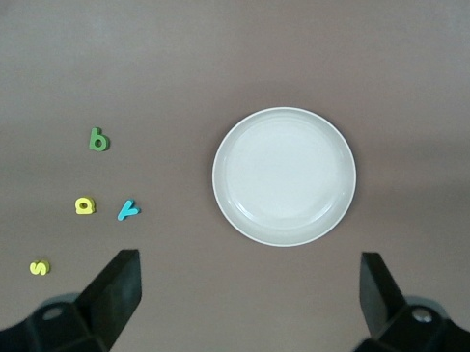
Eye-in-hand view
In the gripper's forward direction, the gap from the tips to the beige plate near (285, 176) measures 36.8 cm.
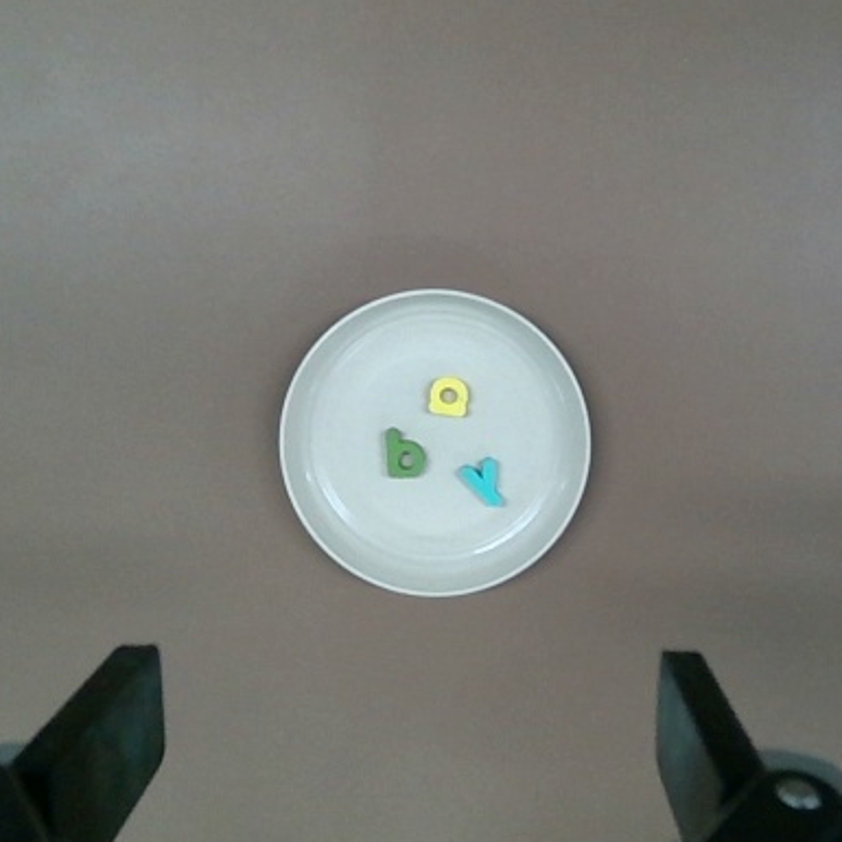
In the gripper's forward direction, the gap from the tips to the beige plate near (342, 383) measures 39.4 cm.
